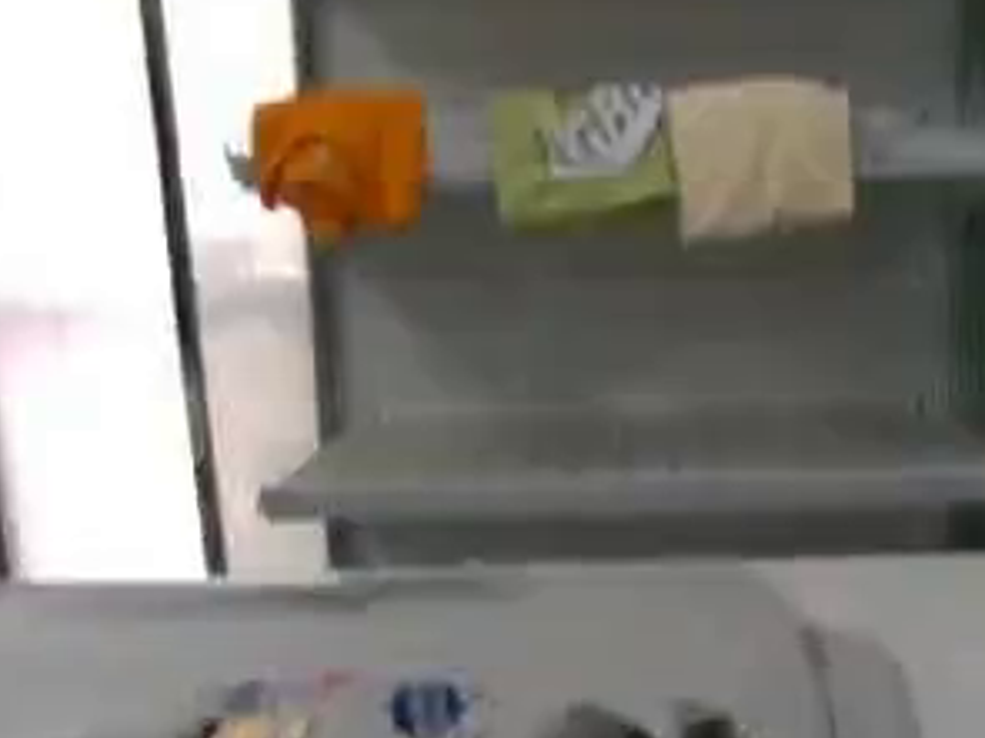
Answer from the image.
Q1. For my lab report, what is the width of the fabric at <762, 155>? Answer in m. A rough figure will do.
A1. 0.19 m

